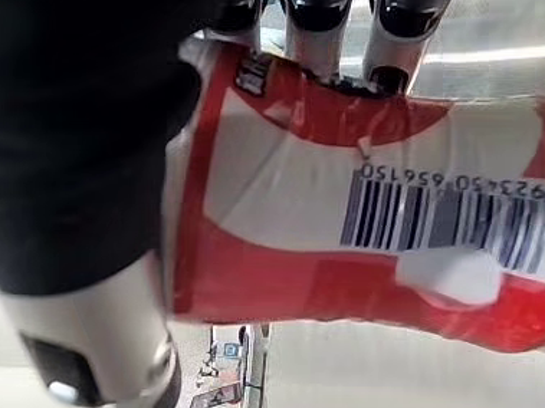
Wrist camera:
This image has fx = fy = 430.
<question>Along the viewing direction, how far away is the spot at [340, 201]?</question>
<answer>About 9.1 cm</answer>
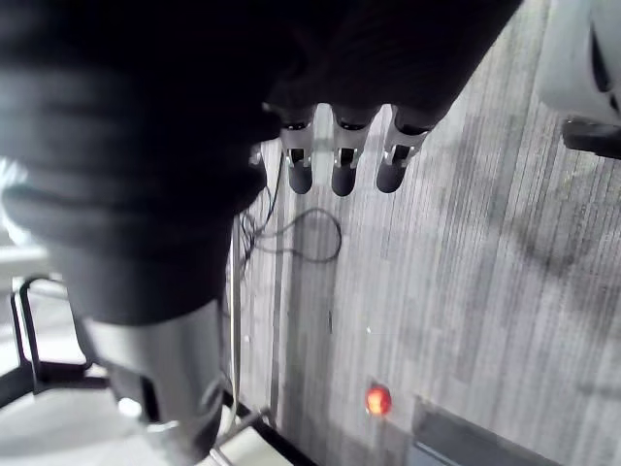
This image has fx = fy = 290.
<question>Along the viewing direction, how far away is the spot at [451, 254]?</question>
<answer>About 61.9 cm</answer>
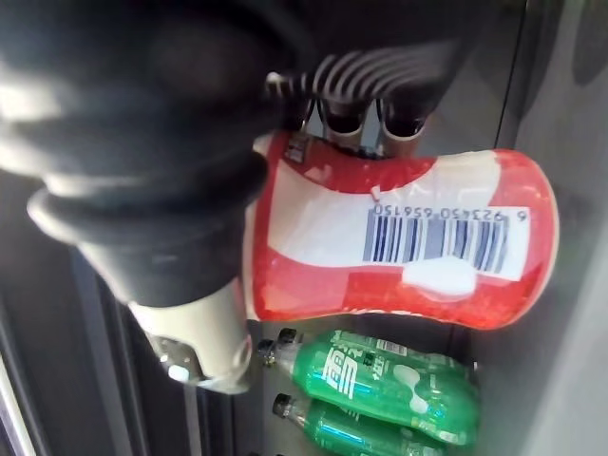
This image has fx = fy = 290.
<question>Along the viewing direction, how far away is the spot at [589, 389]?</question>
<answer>About 12.5 cm</answer>
